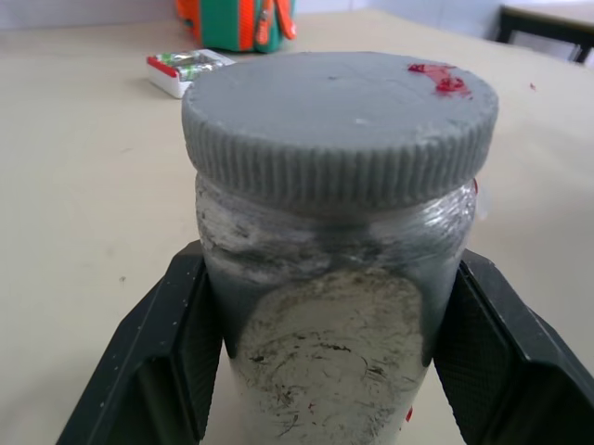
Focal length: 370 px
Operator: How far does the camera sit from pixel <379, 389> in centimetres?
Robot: 7.2
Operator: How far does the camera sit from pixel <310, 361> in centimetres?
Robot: 6.6
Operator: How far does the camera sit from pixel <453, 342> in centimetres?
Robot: 7.4
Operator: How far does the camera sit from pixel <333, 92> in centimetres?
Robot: 6.4
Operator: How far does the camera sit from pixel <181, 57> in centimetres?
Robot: 36.1
